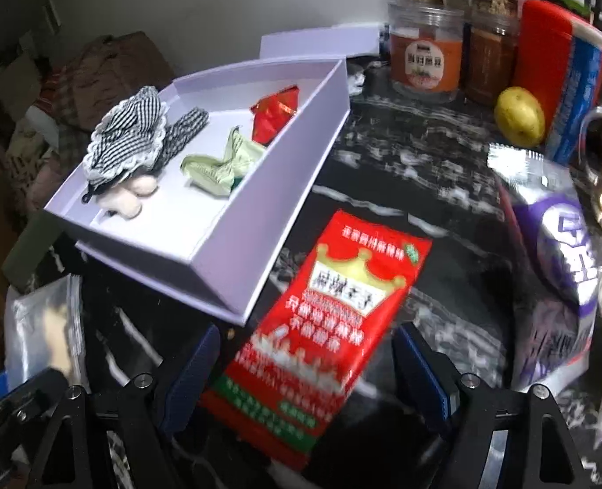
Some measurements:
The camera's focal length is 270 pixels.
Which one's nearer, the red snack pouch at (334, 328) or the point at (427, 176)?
The red snack pouch at (334, 328).
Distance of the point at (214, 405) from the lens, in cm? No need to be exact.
11 cm.
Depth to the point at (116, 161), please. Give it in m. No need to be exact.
0.18 m.
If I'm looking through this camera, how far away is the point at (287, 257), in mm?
156 mm.
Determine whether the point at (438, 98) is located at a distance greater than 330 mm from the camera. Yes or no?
No.
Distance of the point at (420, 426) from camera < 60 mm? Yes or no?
No.
